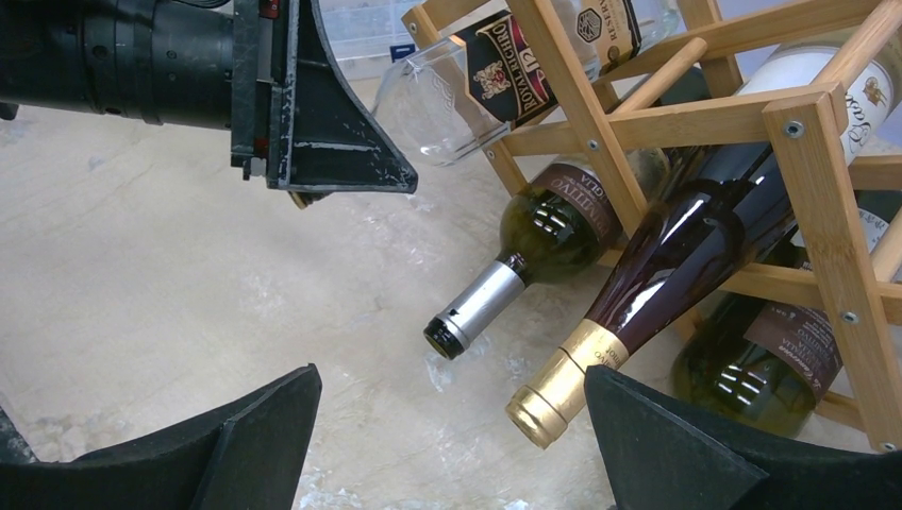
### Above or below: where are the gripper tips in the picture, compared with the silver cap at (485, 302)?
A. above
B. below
B.

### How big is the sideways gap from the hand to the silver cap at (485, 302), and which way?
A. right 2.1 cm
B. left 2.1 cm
A.

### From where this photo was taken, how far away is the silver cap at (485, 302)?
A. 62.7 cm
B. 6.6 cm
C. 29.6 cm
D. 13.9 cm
C.

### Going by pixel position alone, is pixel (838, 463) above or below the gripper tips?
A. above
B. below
B.

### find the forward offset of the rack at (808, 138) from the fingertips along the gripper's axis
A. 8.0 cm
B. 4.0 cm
A.

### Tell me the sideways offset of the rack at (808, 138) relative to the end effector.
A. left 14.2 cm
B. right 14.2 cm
B.

